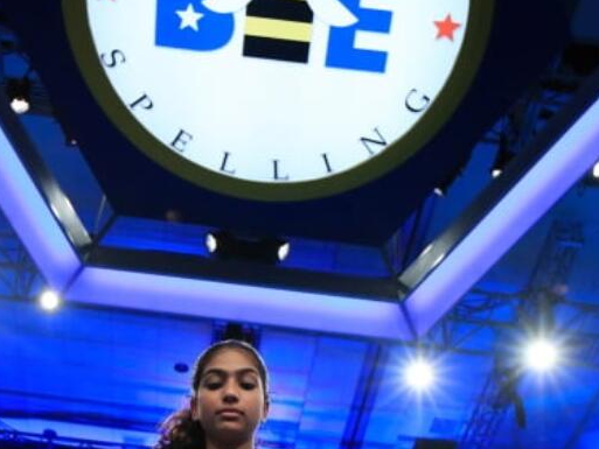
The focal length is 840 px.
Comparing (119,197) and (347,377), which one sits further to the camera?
(347,377)

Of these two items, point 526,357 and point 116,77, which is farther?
point 526,357

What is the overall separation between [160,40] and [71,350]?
9015 mm

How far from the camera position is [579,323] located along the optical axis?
8994mm

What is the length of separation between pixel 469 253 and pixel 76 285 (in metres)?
0.76

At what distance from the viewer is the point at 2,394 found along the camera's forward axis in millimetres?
10782

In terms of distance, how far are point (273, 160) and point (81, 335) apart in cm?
858

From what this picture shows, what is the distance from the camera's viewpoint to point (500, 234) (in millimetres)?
1551

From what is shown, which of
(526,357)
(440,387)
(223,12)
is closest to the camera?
(223,12)

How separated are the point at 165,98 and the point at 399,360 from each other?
8.33 meters

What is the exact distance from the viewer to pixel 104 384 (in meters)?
10.5

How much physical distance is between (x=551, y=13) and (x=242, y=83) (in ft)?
1.80

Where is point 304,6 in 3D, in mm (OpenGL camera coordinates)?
(8, 374, -1480)

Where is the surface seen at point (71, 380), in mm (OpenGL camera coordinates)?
(-2890, -1993, -10504)

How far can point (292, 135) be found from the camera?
156 centimetres

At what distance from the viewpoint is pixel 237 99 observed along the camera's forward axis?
153 cm

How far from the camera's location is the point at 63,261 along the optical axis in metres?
1.60

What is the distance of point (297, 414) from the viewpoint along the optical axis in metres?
10.6

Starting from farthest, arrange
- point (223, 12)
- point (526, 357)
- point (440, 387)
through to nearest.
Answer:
point (440, 387)
point (526, 357)
point (223, 12)

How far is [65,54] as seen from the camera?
4.86 ft

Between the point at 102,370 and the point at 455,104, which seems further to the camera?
the point at 102,370

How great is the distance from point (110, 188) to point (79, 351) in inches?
348

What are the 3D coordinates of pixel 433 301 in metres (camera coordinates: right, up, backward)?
(0.26, -0.15, -1.61)
